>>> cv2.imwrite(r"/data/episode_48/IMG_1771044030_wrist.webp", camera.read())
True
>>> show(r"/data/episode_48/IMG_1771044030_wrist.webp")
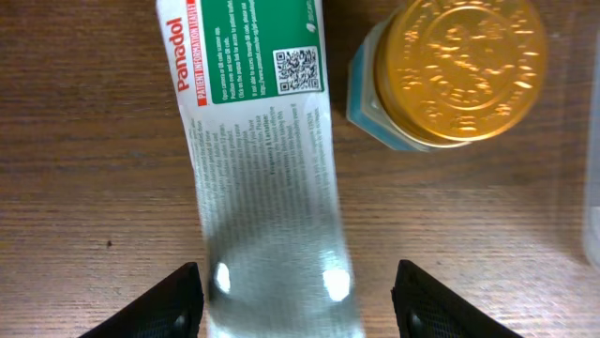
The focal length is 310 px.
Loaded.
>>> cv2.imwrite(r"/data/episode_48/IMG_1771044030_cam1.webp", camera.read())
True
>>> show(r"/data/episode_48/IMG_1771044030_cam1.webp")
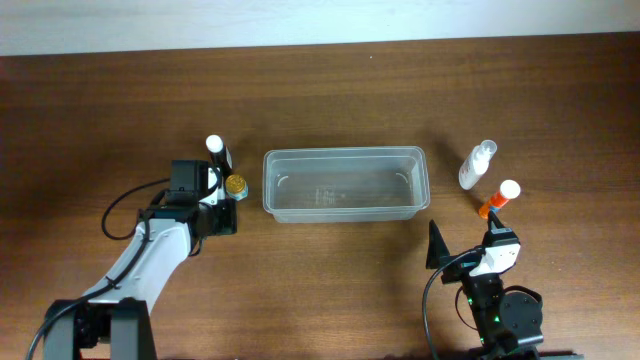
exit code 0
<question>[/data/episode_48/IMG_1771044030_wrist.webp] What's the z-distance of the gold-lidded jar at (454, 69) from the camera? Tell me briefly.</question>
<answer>Looks like 0.070 m.</answer>
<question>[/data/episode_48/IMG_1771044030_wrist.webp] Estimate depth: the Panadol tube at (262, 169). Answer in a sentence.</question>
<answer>The camera is 0.090 m from the Panadol tube at (262, 169).</answer>
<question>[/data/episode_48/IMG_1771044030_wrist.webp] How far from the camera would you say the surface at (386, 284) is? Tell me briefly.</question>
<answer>Estimated at 0.127 m.</answer>
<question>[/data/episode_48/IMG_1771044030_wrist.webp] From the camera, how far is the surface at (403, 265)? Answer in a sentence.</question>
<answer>It's about 0.090 m away.</answer>
